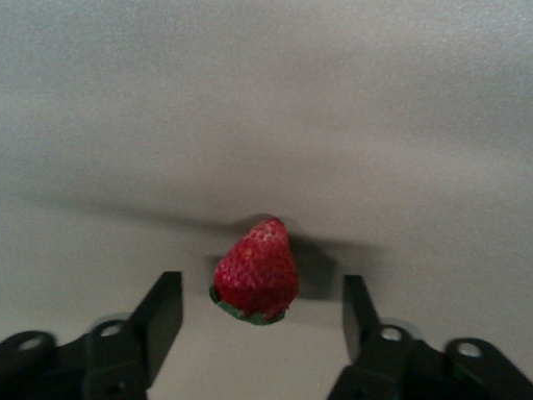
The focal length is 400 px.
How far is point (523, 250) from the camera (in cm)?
14.7
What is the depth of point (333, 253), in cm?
15.5
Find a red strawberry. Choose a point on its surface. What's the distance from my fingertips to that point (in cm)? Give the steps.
Where the fingertips would meet: pixel (262, 307), depth: about 16.4 cm
Red strawberry: pixel (255, 288), depth: about 13.9 cm
Forward = object depth - fingertip depth = 13.9 - 16.4 = -2.5 cm
Right of the fingertips: about -0.1 cm
Down from the fingertips: about -1.6 cm
Total distance = sqrt(forward^2 + right^2 + down^2) = sqrt((-2.5)^2 + (-0.1)^2 + (-1.6)^2) = 3.0 cm
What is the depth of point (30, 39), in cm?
14.0
